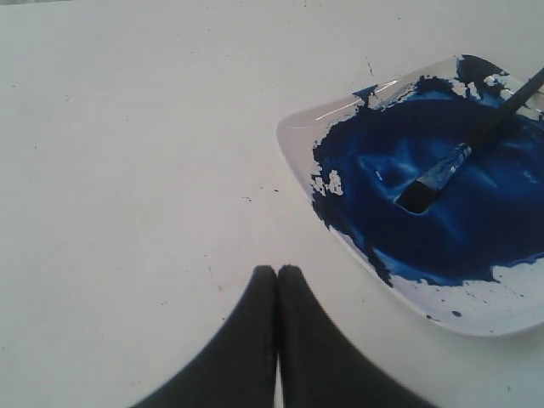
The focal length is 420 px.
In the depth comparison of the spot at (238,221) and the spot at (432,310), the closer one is the spot at (432,310).
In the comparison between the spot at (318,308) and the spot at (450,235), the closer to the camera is the spot at (318,308).
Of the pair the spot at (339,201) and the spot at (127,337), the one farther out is the spot at (339,201).
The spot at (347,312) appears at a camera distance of 25.5 cm.
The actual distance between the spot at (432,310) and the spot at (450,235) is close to 7.1 cm.
